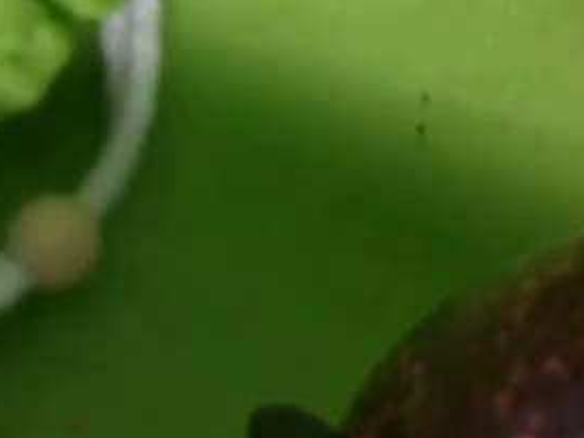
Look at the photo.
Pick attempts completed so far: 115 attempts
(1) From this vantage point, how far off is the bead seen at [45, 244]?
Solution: The distance between the camera and the bead seen at [45, 244] comes out to 0.199 meters.
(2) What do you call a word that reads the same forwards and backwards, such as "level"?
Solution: A word that reads the same in both directions is called a palindrome.
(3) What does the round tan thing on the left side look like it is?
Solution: It looks like a round bead, possibly wooden.
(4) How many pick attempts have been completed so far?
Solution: 115 attempts
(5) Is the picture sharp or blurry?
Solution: The picture is blurry, with the objects showing soft, out-of-focus edges.
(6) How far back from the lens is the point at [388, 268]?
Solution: The point at [388, 268] is at a depth of 0.211 meters.
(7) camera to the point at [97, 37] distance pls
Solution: The range from the camera to the point at [97, 37] is 0.206 meters.
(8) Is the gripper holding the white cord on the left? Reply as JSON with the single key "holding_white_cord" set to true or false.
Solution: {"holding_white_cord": false}
